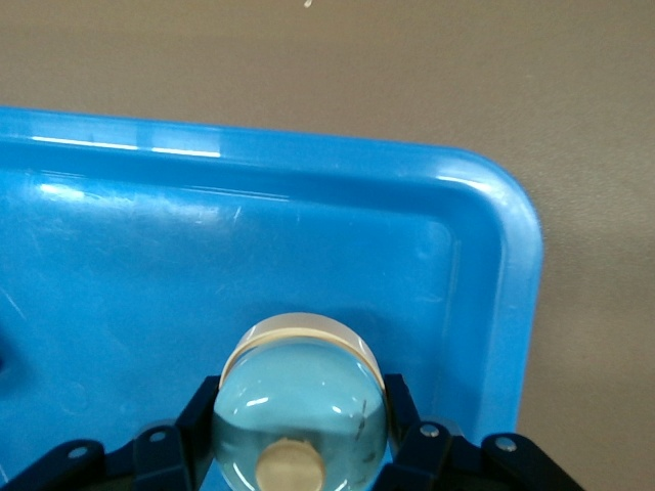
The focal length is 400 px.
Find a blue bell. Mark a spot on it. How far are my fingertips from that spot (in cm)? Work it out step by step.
Where the fingertips would meet: pixel (303, 391), depth ≈ 16.4 cm
Blue bell: pixel (299, 410), depth ≈ 11.6 cm
Ahead = object depth - fingertip depth = 11.6 - 16.4 = -4.8 cm
Right of the fingertips ≈ 0.2 cm
Down from the fingertips ≈ -1.2 cm
Straight-line distance = sqrt(ahead^2 + right^2 + down^2) = sqrt((-4.8)^2 + 0.2^2 + (-1.2)^2) = 5.0 cm
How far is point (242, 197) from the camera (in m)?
0.177
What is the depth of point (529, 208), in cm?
13.4
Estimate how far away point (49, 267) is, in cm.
19.3
